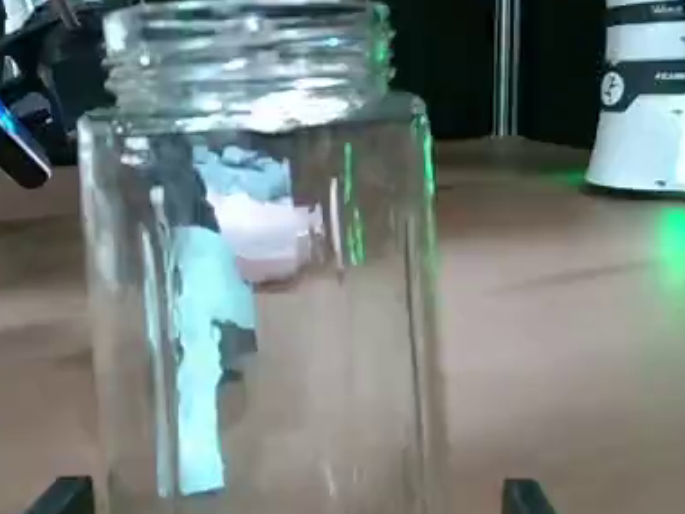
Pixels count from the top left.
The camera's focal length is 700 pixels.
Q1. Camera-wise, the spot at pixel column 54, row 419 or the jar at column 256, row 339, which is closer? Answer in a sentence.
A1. Of the spot at pixel column 54, row 419 and the jar at column 256, row 339, the camera is closer to the jar at column 256, row 339.

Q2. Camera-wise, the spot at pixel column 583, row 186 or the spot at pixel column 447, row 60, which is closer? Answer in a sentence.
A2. Of the spot at pixel column 583, row 186 and the spot at pixel column 447, row 60, the camera is closer to the spot at pixel column 583, row 186.

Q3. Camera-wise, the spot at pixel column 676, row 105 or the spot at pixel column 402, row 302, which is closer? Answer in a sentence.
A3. Of the spot at pixel column 676, row 105 and the spot at pixel column 402, row 302, the camera is closer to the spot at pixel column 402, row 302.

